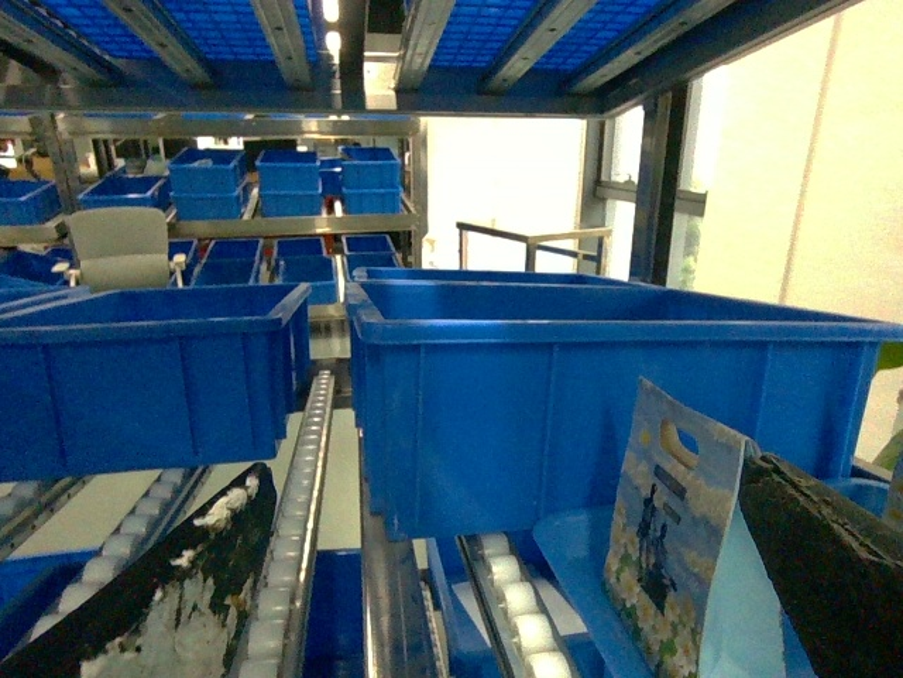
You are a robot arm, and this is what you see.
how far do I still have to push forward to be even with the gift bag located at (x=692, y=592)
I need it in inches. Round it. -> 4 in forward.
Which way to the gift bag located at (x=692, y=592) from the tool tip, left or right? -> Right, I think.
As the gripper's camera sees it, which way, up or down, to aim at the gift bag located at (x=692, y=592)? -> Head down to aim at the gift bag located at (x=692, y=592).
